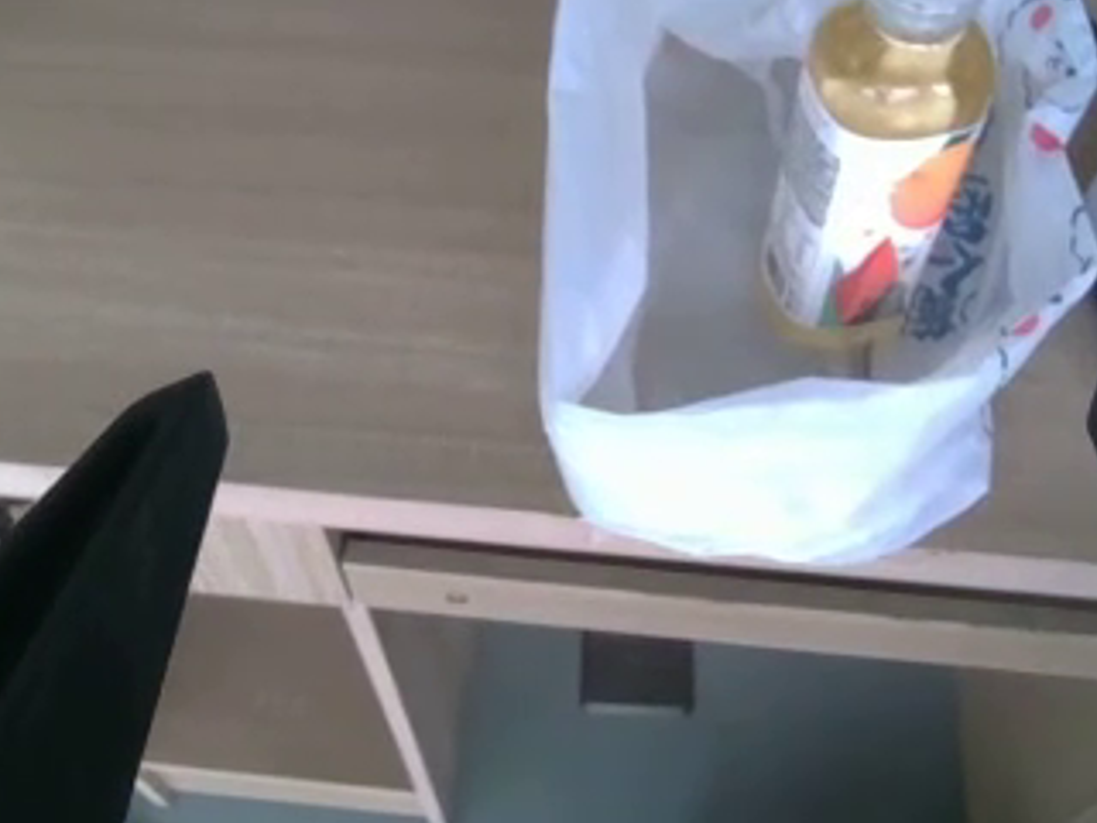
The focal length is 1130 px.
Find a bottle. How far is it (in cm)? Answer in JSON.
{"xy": [903, 70], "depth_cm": 37.5}
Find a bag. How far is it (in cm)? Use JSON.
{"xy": [735, 454], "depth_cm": 36.0}
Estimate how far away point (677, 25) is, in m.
0.520
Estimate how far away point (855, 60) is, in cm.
38.2
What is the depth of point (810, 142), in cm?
40.8
